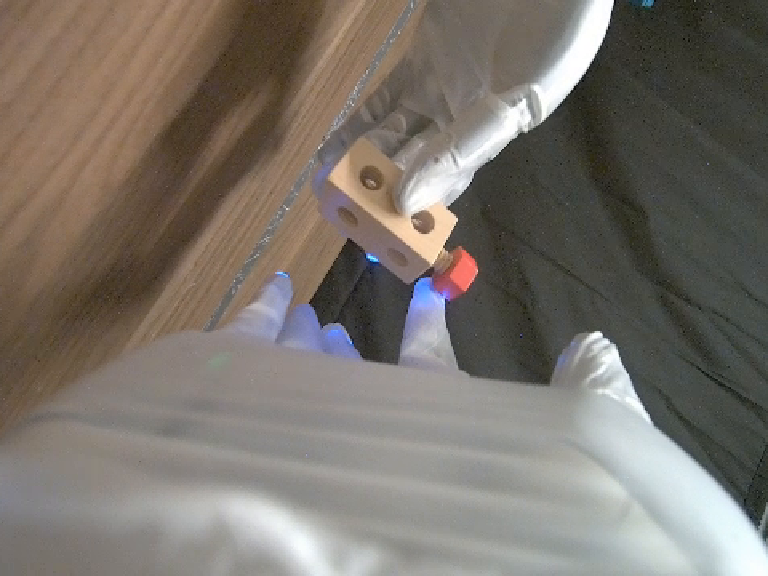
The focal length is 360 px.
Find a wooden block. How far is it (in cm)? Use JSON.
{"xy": [405, 239], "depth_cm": 17.2}
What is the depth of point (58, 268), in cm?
17.8
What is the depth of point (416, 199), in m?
0.171
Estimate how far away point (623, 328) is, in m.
0.639
